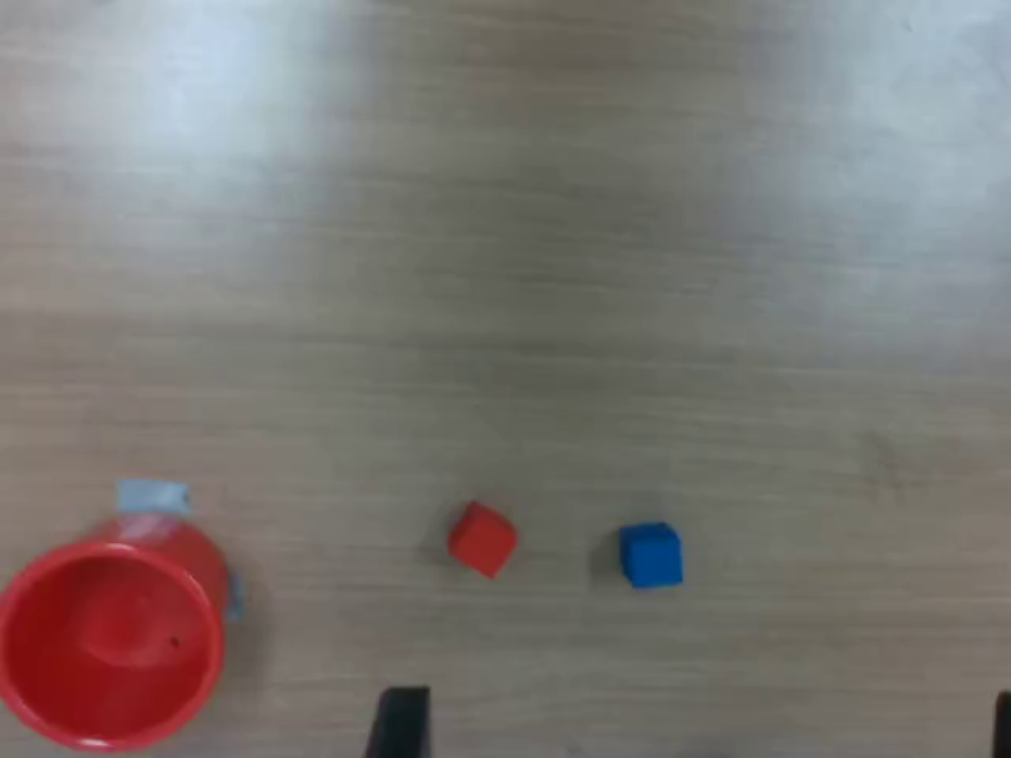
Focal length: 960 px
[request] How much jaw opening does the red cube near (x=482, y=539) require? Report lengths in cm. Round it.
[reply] Roughly 3 centimeters.
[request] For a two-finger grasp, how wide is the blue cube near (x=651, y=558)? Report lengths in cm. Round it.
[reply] Around 3 centimeters, I'd say.
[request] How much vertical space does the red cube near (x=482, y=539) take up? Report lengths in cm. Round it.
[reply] Its top is 3 centimeters up.
